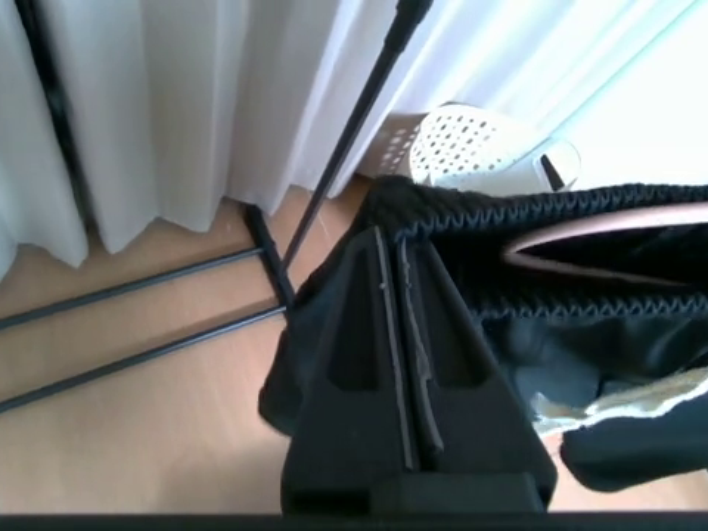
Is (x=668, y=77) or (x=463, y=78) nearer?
(x=463, y=78)

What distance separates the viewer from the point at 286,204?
130.9 cm

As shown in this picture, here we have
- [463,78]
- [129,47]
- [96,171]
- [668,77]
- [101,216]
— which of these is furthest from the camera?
[668,77]

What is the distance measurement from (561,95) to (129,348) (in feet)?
4.28

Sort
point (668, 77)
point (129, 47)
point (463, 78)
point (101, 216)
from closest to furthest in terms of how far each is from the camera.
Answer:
point (129, 47)
point (101, 216)
point (463, 78)
point (668, 77)

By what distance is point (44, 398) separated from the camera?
93.1cm

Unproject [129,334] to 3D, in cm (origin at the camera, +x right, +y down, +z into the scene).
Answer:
(-48.7, 14.8, 103.2)

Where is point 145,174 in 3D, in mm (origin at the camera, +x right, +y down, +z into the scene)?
(-412, -179, 941)

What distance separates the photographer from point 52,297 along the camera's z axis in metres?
1.01

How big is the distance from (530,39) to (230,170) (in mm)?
719

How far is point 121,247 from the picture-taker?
105.9cm

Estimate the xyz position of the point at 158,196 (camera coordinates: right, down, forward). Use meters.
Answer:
(-0.429, -0.151, 1.049)

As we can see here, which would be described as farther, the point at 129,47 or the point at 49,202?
the point at 49,202

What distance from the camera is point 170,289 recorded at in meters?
1.10

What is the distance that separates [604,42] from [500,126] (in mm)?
301

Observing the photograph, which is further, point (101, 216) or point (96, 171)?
point (101, 216)

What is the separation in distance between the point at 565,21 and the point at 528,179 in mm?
406

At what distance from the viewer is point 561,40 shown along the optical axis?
107.5cm

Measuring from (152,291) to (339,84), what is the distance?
0.62 meters

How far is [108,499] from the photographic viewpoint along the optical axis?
894mm

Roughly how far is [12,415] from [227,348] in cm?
42.0

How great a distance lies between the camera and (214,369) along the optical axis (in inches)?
41.77

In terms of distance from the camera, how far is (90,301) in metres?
1.03
